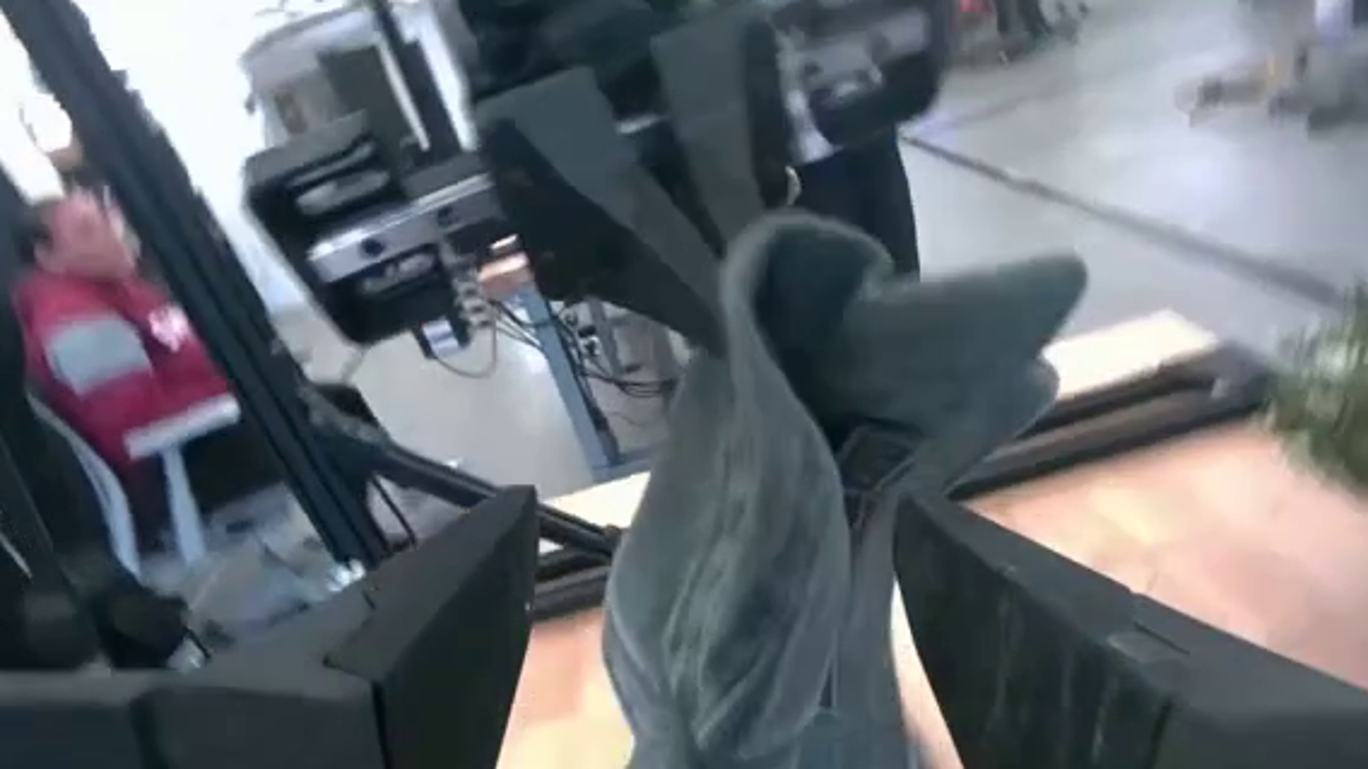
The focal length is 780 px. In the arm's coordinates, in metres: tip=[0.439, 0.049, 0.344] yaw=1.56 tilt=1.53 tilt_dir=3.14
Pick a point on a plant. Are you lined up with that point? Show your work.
Plant: pixel (1349, 386)
Where the gripper would land if lowered vertically: below the picture
Offset right in the picture ≈ 0.287 m
Offset up in the picture ≈ 0.250 m
Picture right, in the arm's axes = (cos(yaw), sin(yaw)) = (cos(1.56), sin(1.56)) = (0.011, 1.000)
Picture up, in the arm's axes = (-sin(yaw), cos(yaw)) = (-1.000, 0.011)
Move = offset right × picture right + offset up × picture up = 0.287 × (0.011, 1.000) + 0.250 × (-1.000, 0.011) = (-0.247, 0.290) m
New position = tip + move = (0.439, 0.049) + (-0.247, 0.290) = (0.192, 0.339) m
Length of the move = √((-0.247)² + 0.290²) = 0.381 m
Lined up (within 0.02 m)? 0.381 ≥ 0.02, so no
